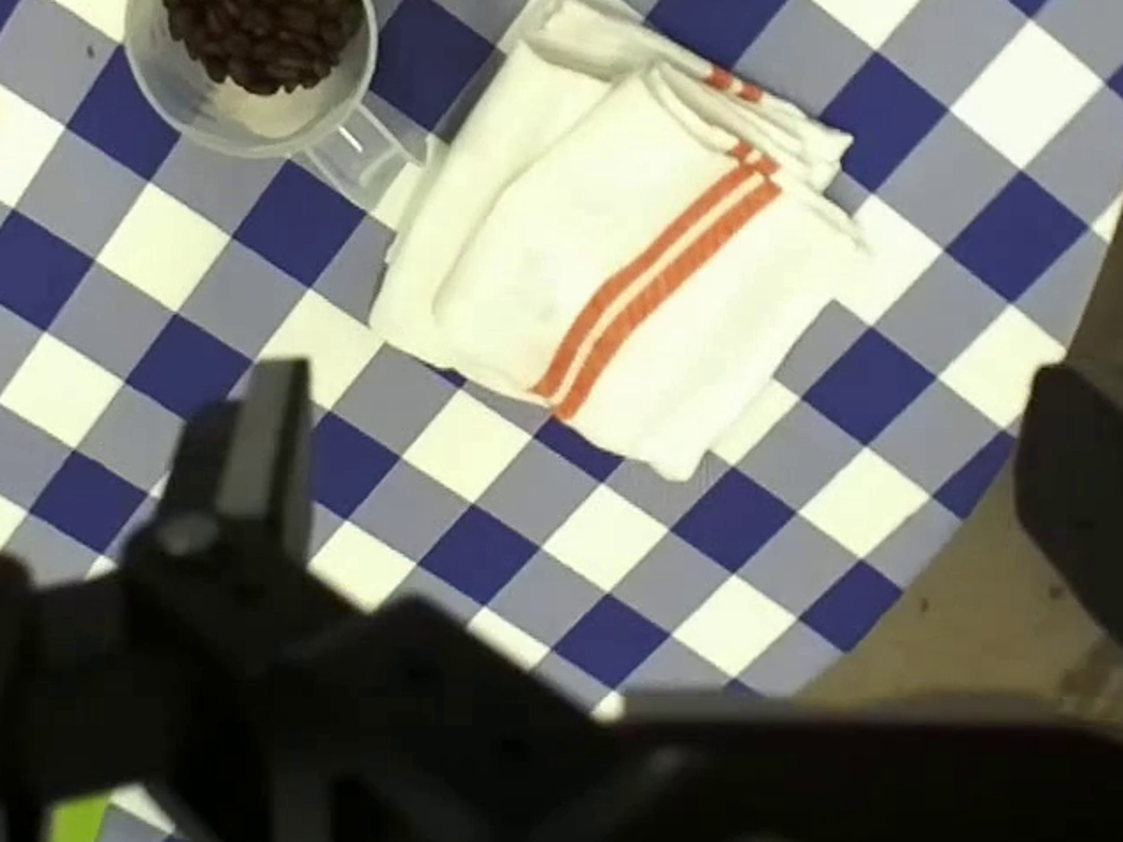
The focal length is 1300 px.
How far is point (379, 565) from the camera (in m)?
0.619
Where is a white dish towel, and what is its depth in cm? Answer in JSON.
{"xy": [623, 252], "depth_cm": 52.3}
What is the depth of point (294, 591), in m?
0.110
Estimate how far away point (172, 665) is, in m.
0.113
